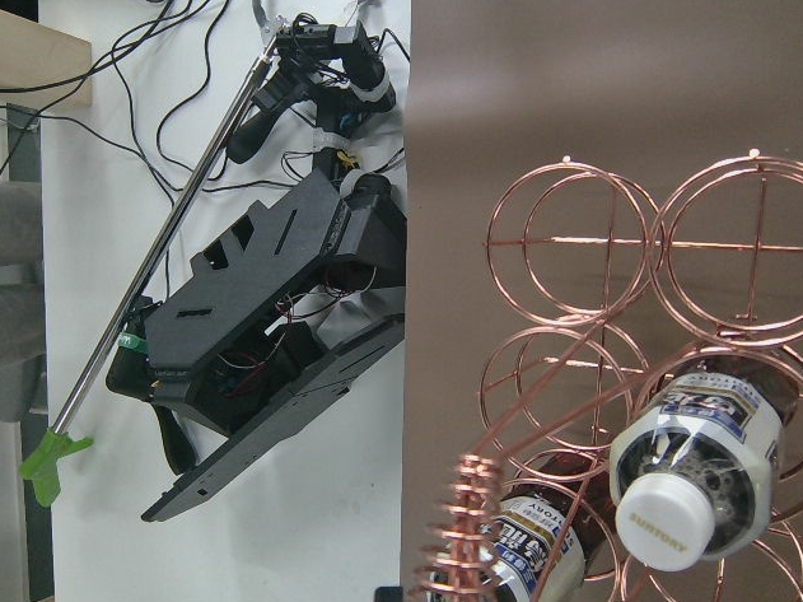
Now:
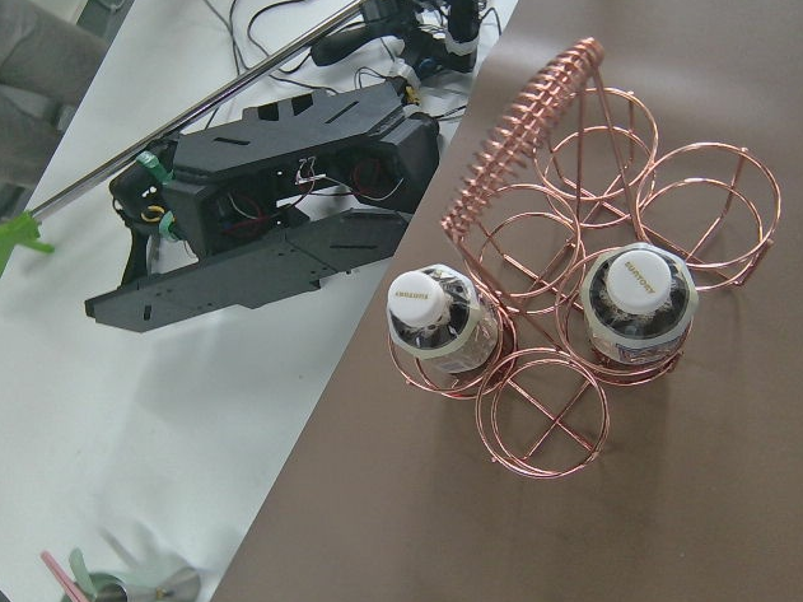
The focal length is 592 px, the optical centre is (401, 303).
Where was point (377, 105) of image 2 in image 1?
[316, 208]
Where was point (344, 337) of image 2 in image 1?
[396, 430]
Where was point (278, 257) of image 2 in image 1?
[295, 410]
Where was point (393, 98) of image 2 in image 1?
[330, 192]
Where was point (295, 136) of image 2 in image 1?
[253, 284]
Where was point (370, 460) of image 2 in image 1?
hidden
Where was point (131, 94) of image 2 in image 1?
[84, 262]
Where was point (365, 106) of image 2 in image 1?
[306, 214]
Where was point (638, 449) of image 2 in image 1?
hidden
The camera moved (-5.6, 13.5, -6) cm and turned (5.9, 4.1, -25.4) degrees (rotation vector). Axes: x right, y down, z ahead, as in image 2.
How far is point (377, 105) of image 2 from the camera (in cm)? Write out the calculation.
Same point in image 1: (316, 208)
Lens distortion: small
Without the rotation = (316, 208) rotated by (-5.9, -4.1, 25.4) degrees = (311, 231)
Parallax in y = 231 − 105 = 126 px
Pixels from centre = 231 − 303 = -72 px
Depth = (focal length × move down − pixels from centre × move ahead) / parallax = (592 × 13.5 − (-72) × (-6)) / 126 = (7992 − 432) / 126 = 7560 / 126 = 60.0 cm
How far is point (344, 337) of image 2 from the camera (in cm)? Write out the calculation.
Same point in image 1: (396, 430)
Lens distortion: small
Without the rotation = (396, 430) rotated by (-5.9, -4.1, 25.4) degrees = (285, 470)
Parallax in y = 470 − 337 = 133 px
Pixels from centre = 470 − 303 = 167 px
Depth = (focal length × move down − pixels from centre × move ahead) / parallax = (592 × 13.5 − 167 × (-6)) / 133 = (7992 − (-1002)) / 133 = 8994 / 133 = 67.6 cm
